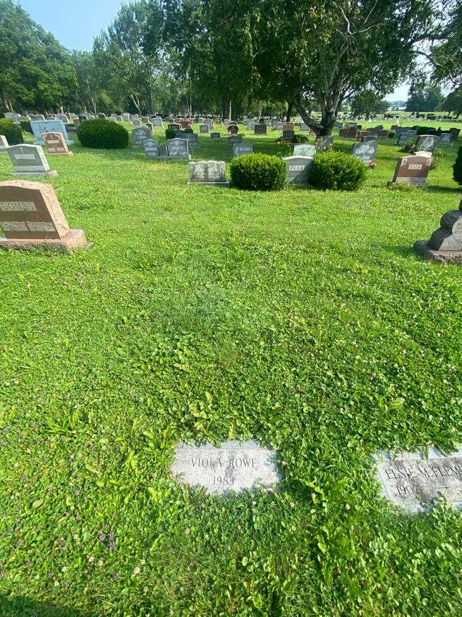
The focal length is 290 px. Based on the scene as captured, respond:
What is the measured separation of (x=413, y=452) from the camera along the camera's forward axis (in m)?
2.53

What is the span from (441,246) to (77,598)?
6.57m

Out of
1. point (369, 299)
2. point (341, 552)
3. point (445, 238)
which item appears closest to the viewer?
point (341, 552)

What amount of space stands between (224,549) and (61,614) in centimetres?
103

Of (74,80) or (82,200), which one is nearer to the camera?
(82,200)

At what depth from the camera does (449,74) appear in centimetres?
1594

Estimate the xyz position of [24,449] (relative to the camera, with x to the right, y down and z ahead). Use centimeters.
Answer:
(-183, 125, 251)

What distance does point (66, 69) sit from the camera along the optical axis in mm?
51598

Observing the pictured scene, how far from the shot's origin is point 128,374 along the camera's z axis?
317cm

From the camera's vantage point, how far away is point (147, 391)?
118 inches

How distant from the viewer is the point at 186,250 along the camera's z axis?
5.67m

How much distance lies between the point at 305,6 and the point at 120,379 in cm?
1736

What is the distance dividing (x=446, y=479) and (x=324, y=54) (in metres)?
18.4

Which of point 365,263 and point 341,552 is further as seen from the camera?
point 365,263

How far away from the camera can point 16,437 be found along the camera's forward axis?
8.53 feet

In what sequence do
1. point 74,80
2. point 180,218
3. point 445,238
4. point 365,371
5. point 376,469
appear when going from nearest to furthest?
1. point 376,469
2. point 365,371
3. point 445,238
4. point 180,218
5. point 74,80

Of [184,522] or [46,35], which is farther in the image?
[46,35]

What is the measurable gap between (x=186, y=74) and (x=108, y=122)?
26.3 feet

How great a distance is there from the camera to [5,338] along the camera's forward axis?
11.9ft

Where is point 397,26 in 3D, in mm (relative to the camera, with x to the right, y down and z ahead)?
(8731, -14772, 15129)

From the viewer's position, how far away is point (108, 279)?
4.76m

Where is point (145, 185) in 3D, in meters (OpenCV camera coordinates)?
(-3.09, -4.42, 10.32)

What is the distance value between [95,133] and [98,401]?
21078 millimetres
